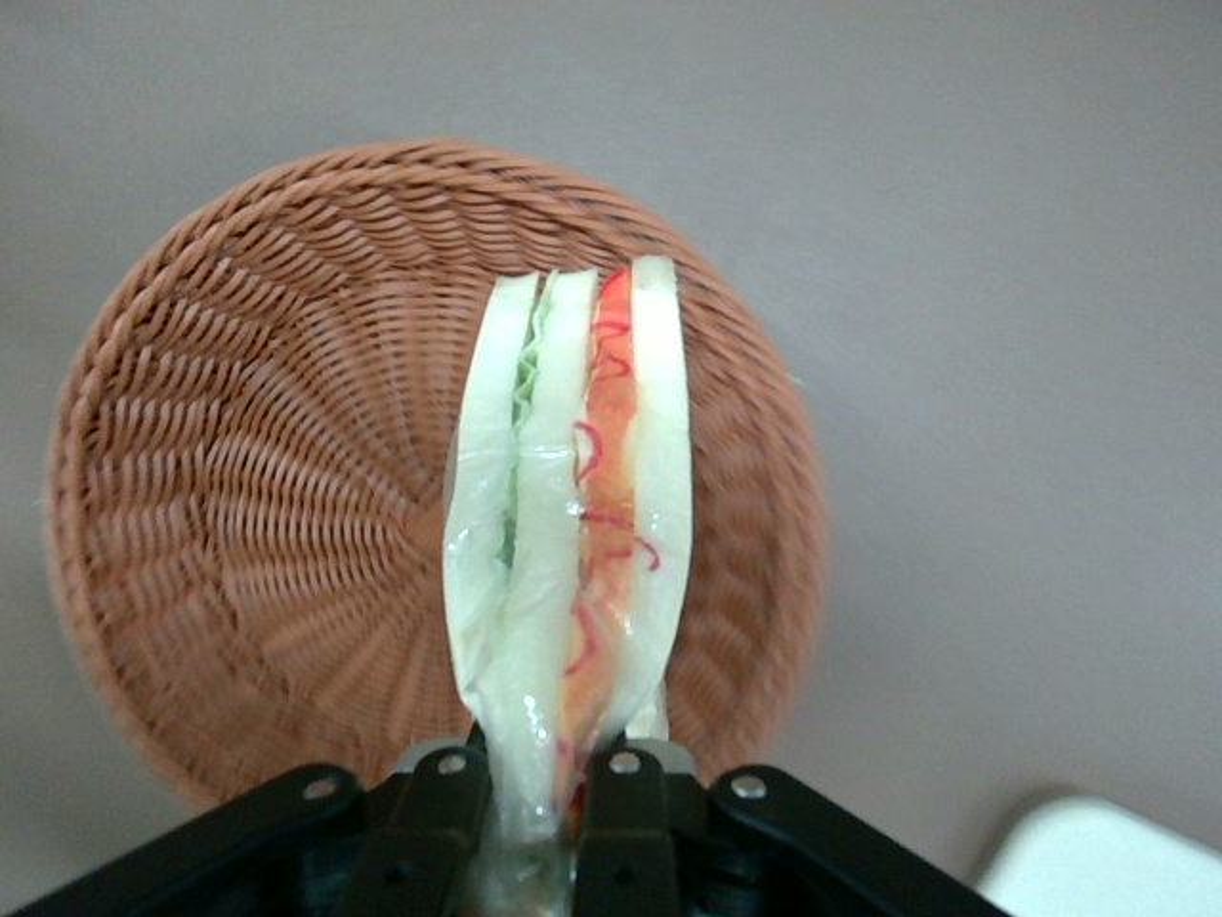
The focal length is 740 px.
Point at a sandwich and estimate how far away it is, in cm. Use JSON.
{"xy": [569, 535], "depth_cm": 14.1}
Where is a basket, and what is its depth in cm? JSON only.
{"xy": [249, 518], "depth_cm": 31.7}
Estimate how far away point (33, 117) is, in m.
0.309
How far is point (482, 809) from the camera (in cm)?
10.8
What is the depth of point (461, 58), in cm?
30.1
